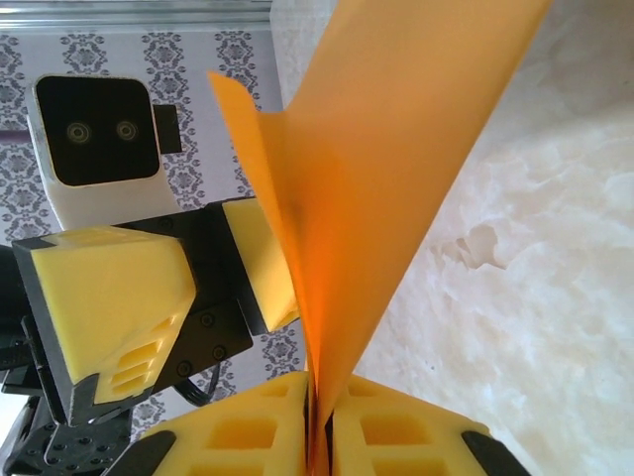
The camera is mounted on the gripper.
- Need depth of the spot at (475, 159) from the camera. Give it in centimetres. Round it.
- 23 centimetres
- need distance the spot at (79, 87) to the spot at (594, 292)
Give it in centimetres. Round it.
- 23 centimetres
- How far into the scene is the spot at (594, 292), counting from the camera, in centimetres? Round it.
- 17 centimetres
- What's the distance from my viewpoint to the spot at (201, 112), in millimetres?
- 739 millimetres
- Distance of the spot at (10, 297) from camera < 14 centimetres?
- no
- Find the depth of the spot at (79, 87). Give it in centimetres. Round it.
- 15 centimetres
